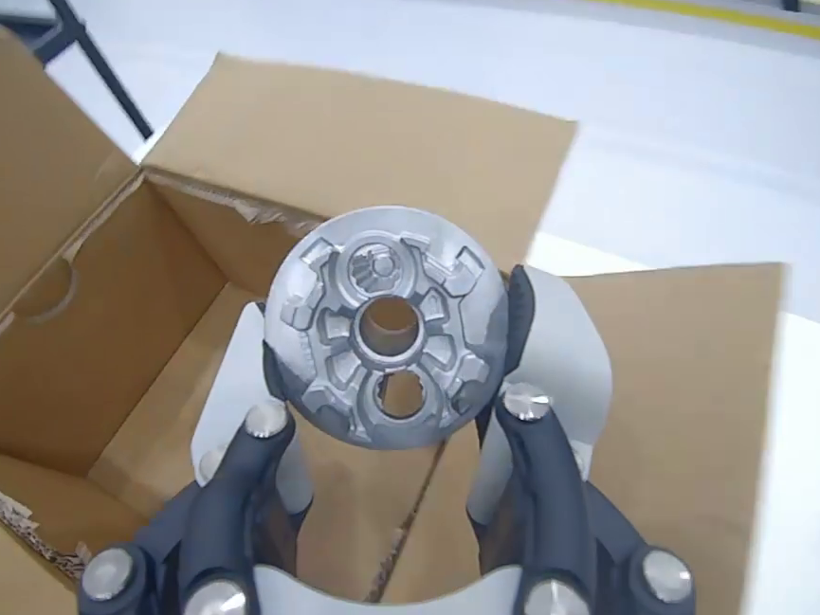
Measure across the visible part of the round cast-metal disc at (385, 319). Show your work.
Actual size ≈ 5.5 cm
Edges: (385, 207), (385, 449)
Apparent size = 449 - 207 = 242 px
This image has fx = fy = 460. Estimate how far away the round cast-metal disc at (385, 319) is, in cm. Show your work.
Distance from the camera = focal length * actual size / apparent size = 460 * 5.5 / 242 = 10.5 cm
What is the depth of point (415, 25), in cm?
190.2
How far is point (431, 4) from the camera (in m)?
1.977
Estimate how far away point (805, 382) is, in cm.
34.8
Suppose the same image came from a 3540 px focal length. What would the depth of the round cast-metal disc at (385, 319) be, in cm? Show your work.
Distance from the camera = focal length * actual size / apparent size = 3540 * 5.5 / 242 = 80.5 cm
